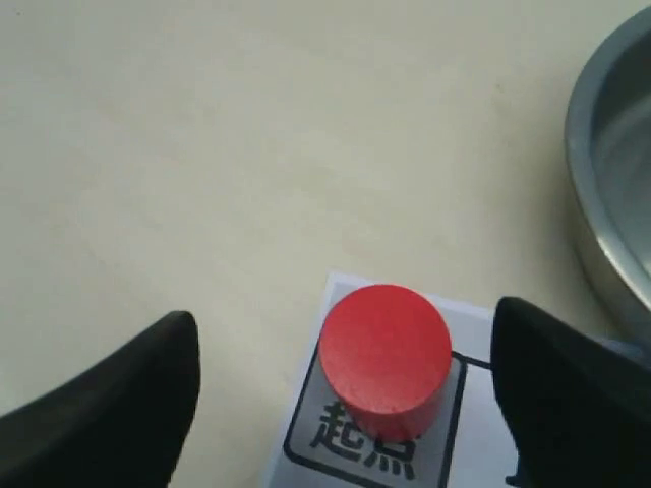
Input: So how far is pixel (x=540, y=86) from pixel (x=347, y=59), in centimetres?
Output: 9 cm.
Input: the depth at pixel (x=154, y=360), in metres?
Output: 0.09 m.
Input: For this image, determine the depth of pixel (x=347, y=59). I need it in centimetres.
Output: 26 cm.
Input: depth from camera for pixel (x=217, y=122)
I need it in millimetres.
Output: 250 mm.
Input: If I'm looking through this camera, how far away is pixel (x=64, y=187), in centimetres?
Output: 24 cm.
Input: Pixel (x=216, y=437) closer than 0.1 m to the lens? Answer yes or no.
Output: No.
